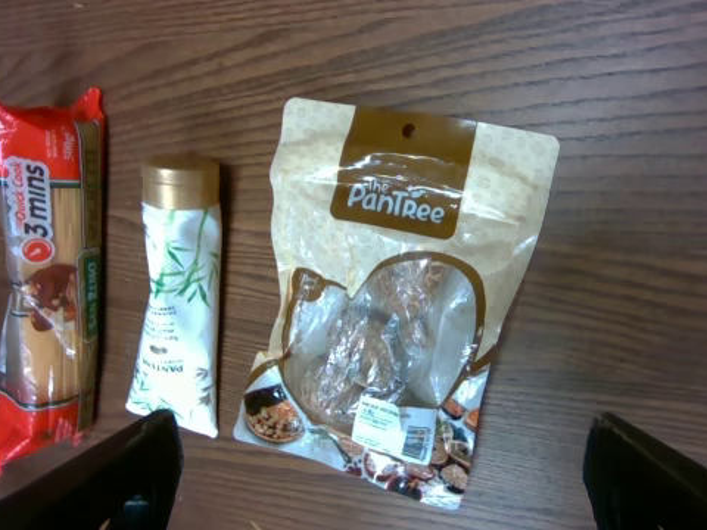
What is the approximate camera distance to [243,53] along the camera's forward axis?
31.2 cm

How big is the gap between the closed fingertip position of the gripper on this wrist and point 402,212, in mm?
178

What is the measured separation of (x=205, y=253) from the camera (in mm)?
320

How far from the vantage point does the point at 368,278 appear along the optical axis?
276 millimetres

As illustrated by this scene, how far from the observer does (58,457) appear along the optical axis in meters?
0.480

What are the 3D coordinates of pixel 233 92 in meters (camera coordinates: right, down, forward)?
(-0.079, -0.115, 0.320)

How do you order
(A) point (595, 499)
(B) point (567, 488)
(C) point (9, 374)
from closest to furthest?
(A) point (595, 499)
(B) point (567, 488)
(C) point (9, 374)

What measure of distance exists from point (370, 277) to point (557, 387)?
0.410 feet

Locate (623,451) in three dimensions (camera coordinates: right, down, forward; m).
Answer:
(0.046, 0.032, 0.078)

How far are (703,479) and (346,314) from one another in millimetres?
235

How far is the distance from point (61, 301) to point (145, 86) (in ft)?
0.571

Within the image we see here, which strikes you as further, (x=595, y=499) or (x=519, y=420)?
(x=519, y=420)

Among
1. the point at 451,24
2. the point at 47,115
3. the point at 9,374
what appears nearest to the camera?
the point at 451,24

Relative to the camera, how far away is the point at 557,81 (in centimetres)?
23.9

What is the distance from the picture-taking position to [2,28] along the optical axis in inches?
15.69

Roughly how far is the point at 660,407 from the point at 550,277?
9.1 centimetres

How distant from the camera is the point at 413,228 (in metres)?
0.259

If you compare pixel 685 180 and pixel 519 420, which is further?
pixel 519 420

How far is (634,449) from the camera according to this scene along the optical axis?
0.075m

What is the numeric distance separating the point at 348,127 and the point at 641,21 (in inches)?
6.09

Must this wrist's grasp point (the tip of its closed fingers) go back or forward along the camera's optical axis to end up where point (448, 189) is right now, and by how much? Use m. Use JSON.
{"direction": "forward", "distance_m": 0.159}

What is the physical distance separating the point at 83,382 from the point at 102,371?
0.020m

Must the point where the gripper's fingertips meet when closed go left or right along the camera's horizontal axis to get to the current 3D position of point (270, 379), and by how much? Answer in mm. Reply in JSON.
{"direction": "left", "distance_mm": 59}

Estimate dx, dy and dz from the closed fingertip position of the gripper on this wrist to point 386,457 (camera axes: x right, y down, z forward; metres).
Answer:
(0.016, 0.086, 0.203)

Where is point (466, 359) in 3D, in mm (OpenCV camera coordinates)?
(64, 54, 268)

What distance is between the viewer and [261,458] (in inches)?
14.62

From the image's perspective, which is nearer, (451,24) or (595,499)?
(595,499)
